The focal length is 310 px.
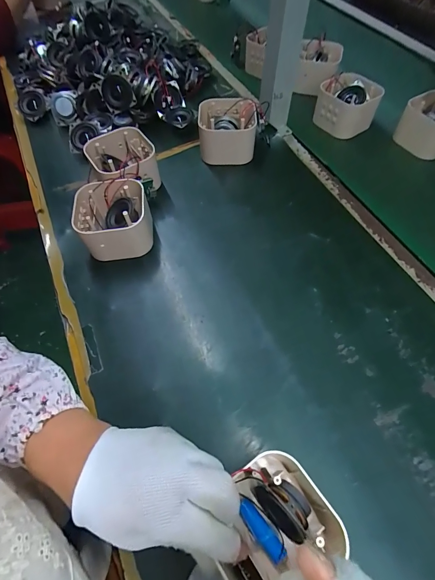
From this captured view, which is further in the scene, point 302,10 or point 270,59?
point 270,59

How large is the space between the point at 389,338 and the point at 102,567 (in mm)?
376

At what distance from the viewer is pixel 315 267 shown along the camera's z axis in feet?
1.30

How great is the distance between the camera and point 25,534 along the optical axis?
7.70 inches

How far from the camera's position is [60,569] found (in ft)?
0.67

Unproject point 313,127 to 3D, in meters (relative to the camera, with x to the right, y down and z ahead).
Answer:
(0.182, -0.307, 0.590)

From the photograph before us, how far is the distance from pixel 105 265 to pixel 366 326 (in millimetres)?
341

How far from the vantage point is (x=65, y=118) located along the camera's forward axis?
55.8 cm

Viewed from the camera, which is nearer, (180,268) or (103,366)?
(103,366)

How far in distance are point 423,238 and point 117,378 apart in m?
0.57

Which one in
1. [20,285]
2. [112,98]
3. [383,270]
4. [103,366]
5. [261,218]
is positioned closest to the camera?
[103,366]

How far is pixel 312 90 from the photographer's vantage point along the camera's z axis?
0.61 meters

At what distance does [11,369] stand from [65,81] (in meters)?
0.54

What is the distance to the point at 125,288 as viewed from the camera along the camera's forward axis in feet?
1.33

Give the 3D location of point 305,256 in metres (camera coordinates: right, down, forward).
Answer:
(0.113, -0.043, 0.402)

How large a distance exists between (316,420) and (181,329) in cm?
17.4

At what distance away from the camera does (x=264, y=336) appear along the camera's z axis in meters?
0.36

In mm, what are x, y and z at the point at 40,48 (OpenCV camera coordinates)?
(-364, -498, 643)

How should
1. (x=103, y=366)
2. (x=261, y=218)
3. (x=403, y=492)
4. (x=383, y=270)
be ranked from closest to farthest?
(x=403, y=492) → (x=103, y=366) → (x=383, y=270) → (x=261, y=218)

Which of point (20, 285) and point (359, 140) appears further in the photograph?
point (20, 285)

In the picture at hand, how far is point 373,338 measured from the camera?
355 mm

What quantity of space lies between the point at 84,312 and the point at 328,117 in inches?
19.87

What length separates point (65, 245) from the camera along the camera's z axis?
0.43 metres
